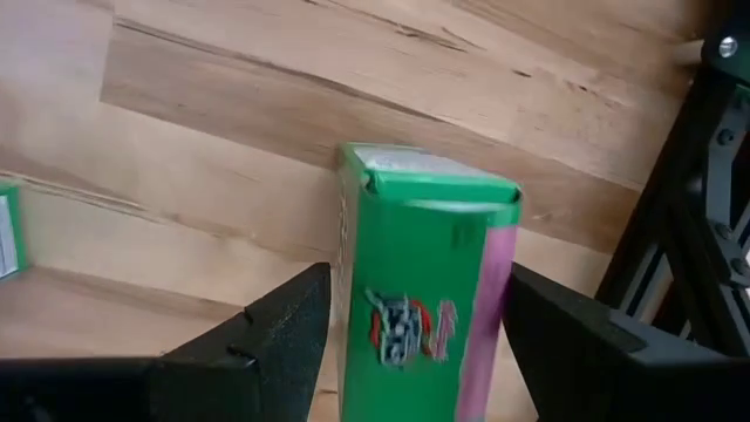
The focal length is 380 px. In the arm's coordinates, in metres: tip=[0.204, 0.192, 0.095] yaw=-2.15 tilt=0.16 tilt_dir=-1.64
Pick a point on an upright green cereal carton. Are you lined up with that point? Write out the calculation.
Upright green cereal carton: at (428, 294)
Where the gripper would land: (419, 276)
Error right in the image ≈ -0.003 m
Error up in the image ≈ 0.005 m (as if seen from straight overhead; perspective puts the point's pixel below the landing spot)
Image right, in the arm's axes = (cos(yaw), sin(yaw)) = (cos(-2.15), sin(-2.15)) = (-0.547, -0.837)
Image up, in the arm's axes = (-sin(yaw), cos(yaw)) = (0.837, -0.547)
Move = error right × image right + error up × image up = -0.003 × (-0.547, -0.837) + 0.005 × (0.837, -0.547) = (0.006, 0.000) m
New position = tip + move = (0.204, 0.192) + (0.006, 0.000) = (0.210, 0.192) m
Length of the move = √(0.006² + 0.000²) = 0.006 m
Lined up (within 0.02 m)? 0.006 < 0.02, so yes
